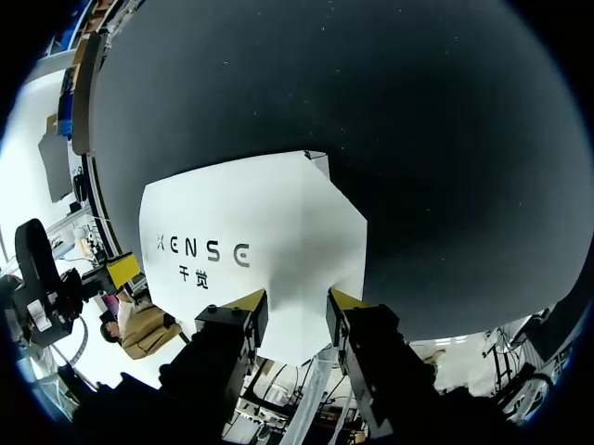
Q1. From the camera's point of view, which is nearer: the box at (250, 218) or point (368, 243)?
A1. The box at (250, 218).

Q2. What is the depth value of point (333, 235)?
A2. 11.0 cm.

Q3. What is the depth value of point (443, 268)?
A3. 13.2 cm.

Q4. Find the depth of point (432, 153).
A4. 10.6 cm.

